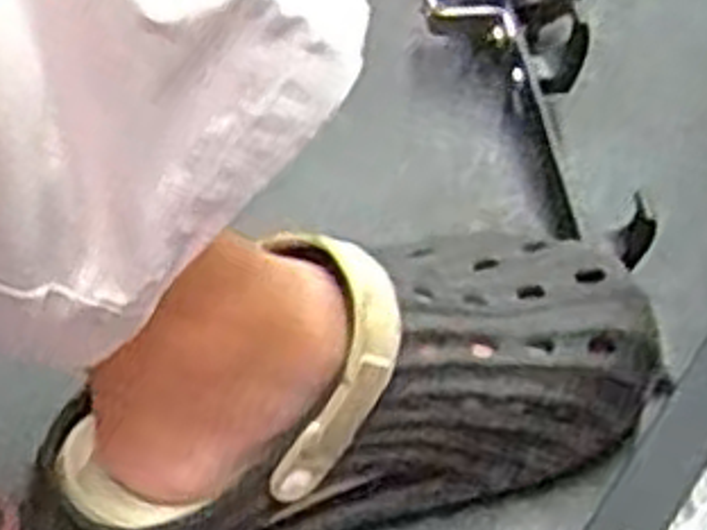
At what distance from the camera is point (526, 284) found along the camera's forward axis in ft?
2.113

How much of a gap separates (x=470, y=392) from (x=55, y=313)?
0.692ft

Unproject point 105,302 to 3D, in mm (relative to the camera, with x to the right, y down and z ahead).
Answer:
(-86, 13, 476)

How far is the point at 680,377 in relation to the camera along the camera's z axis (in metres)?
0.695

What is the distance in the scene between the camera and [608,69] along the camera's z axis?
31.34 inches

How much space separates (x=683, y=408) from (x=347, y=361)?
0.661 feet

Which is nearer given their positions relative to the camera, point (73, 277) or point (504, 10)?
point (73, 277)

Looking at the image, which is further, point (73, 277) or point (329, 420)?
point (329, 420)

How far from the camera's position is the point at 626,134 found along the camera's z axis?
77.5 cm

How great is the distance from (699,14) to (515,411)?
0.332m

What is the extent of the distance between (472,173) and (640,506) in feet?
0.690

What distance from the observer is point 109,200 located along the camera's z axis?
45.1 centimetres

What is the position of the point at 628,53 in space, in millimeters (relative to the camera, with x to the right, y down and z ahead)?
(154, -119, 807)

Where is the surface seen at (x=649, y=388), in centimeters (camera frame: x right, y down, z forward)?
(14.0, 5.9, 67.8)

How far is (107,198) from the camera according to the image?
0.451 metres

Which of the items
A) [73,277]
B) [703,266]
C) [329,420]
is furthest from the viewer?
[703,266]

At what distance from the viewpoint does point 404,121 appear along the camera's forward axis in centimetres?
77.9

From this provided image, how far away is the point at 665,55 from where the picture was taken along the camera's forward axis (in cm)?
81.1

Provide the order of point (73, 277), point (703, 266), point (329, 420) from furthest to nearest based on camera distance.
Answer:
point (703, 266) → point (329, 420) → point (73, 277)

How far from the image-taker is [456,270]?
646 mm

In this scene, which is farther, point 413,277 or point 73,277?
point 413,277

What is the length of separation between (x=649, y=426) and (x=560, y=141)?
0.580 ft

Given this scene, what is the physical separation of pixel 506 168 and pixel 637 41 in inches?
4.52
